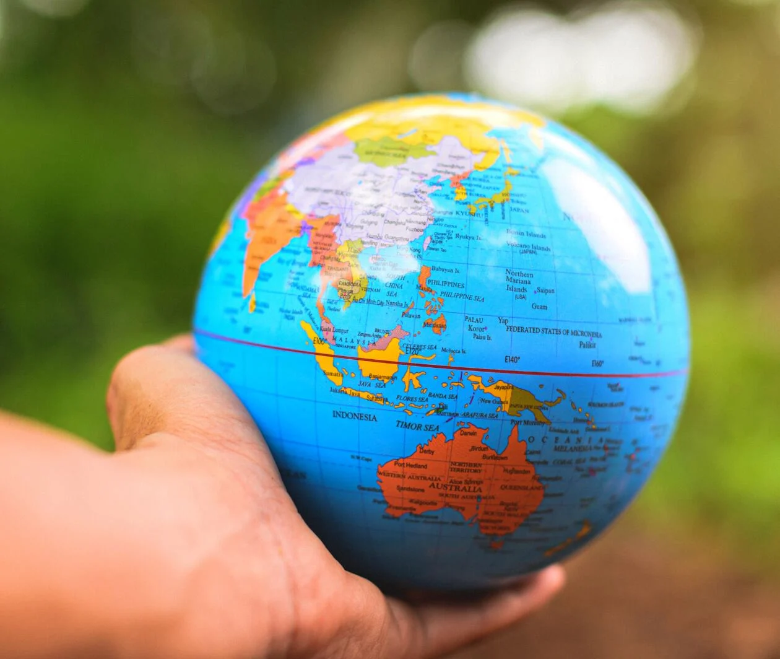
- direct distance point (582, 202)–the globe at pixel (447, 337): 6.1 cm.
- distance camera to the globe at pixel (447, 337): 29.2 cm.
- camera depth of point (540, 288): 29.8 cm.
